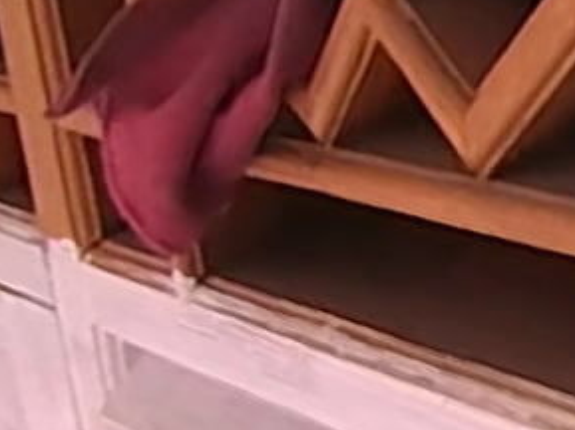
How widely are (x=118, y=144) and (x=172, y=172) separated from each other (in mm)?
21

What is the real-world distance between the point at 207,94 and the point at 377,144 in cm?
6.2

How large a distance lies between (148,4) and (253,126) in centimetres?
5.7

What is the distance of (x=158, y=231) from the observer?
0.509 metres

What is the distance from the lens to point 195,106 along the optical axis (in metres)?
0.478

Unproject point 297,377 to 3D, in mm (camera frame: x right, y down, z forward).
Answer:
(4, 60, 534)

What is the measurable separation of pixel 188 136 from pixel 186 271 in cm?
11.1

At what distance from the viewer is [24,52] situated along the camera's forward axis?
637mm

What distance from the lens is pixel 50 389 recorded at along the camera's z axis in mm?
730

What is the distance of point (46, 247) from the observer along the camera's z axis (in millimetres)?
667

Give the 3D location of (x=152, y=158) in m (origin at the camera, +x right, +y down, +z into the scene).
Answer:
(-0.046, -0.020, 0.487)

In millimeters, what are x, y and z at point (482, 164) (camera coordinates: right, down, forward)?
(60, -16, 432)

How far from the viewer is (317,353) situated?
20.79 inches

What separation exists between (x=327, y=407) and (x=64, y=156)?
0.599 feet

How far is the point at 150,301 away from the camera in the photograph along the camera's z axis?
2.083 ft

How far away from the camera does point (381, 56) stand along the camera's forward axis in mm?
461

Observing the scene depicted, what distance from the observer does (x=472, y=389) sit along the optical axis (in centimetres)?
47.2

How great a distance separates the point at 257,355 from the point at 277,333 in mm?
11
